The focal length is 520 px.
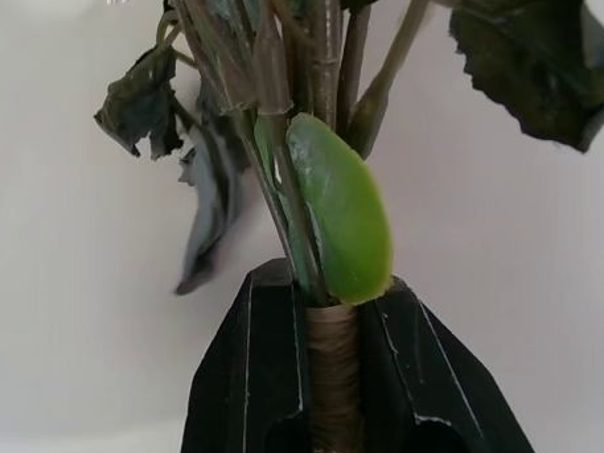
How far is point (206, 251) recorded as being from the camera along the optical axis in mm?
128

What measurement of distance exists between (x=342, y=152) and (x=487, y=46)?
3.4 cm

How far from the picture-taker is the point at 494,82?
8.7cm

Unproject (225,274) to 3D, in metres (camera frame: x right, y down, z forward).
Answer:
(-0.019, 0.012, 0.128)

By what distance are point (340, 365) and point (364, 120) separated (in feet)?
0.13

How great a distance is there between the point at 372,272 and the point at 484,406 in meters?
0.02

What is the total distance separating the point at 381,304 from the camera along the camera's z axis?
7.7cm

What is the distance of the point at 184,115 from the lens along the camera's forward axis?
118 millimetres

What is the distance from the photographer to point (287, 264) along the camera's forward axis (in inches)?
3.50

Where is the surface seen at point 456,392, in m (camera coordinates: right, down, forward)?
(0.019, 0.021, 0.066)

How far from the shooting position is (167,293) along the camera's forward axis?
0.12 metres

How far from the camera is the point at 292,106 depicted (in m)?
0.08

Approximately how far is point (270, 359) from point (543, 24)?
0.06 m

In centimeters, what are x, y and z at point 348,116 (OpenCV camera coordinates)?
(0.7, -1.8, 8.6)

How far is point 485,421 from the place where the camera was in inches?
2.51

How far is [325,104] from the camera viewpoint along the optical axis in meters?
0.08
